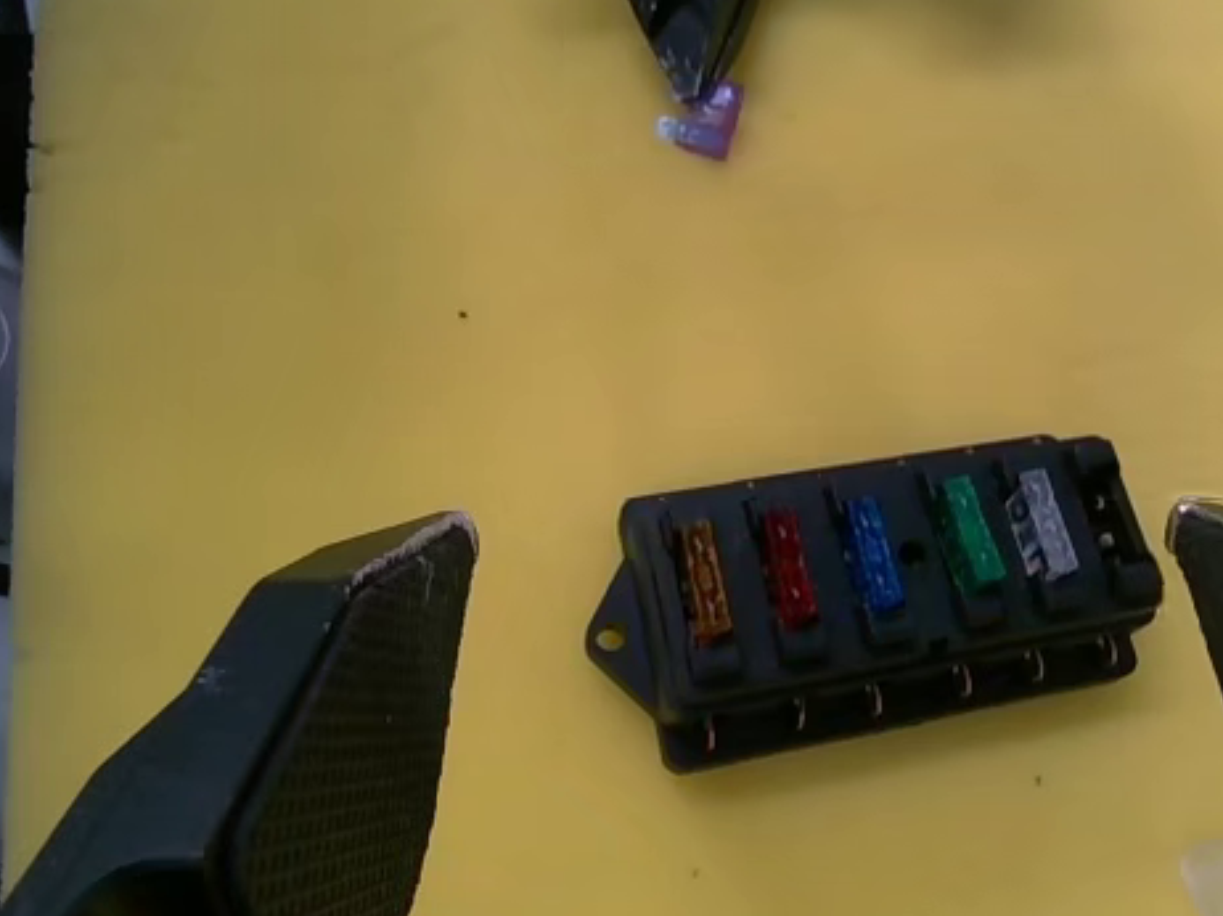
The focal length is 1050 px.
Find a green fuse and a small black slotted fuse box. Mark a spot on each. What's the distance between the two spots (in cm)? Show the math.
Green fuse: at (978, 565), depth ≈ 17.1 cm
Small black slotted fuse box: at (795, 610), depth ≈ 16.5 cm
Gap in the image plane ≈ 3.1 cm
Depth gap = 17.1 - 16.5 = 0.6 cm
Distance = sqrt(gap in the image plane^2 + depth gap^2) = sqrt(3.1^2 + 0.6^2) = 3.2 cm
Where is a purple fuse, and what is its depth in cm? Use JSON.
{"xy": [708, 128], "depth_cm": 23.8}
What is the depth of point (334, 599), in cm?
7.4
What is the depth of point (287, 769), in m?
0.063
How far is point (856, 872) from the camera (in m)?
0.180
